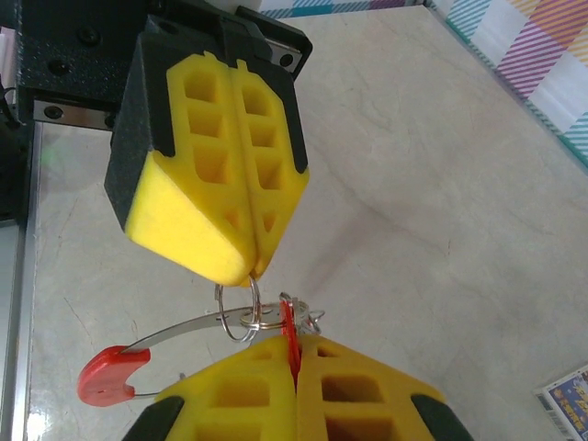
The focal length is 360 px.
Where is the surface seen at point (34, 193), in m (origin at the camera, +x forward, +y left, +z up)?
(0.422, 0.302, 0.034)

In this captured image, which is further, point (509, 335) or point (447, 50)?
point (447, 50)

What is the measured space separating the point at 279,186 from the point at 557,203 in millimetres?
507

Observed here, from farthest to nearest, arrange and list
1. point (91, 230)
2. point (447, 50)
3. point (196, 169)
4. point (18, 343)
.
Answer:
point (447, 50), point (91, 230), point (18, 343), point (196, 169)

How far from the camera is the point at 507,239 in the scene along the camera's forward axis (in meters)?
0.435

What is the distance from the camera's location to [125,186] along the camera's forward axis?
0.107 metres

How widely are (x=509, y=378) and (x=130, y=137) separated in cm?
39.6

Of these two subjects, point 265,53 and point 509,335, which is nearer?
point 265,53

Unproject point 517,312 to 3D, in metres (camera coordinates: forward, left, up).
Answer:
(0.384, -0.245, -0.098)

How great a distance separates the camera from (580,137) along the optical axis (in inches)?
21.24

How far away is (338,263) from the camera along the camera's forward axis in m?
0.401

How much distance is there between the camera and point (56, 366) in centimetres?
32.4

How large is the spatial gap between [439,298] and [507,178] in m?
0.221

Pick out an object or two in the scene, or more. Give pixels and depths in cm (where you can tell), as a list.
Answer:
- keys (289, 331): 8.4 cm
- keyring (107, 374)

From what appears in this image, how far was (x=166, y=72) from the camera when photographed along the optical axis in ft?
0.317

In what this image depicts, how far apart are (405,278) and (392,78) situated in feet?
1.180

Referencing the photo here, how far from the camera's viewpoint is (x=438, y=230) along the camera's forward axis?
43.5cm

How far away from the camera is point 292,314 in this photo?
0.291ft
